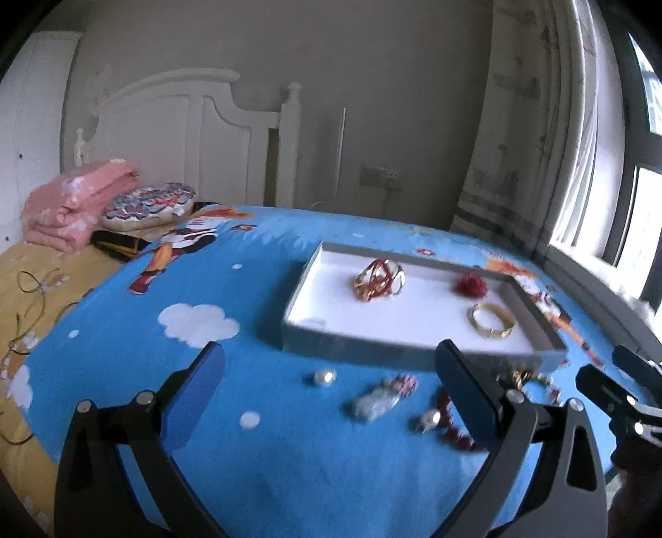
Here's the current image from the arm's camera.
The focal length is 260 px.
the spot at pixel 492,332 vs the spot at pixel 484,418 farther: spot at pixel 492,332
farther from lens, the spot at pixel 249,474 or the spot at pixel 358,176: spot at pixel 358,176
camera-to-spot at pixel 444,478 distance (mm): 110
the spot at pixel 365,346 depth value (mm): 185
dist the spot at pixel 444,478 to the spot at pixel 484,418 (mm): 101
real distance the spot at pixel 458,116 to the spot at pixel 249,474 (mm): 1185
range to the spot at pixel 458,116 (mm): 813
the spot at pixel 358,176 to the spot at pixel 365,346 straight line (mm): 916
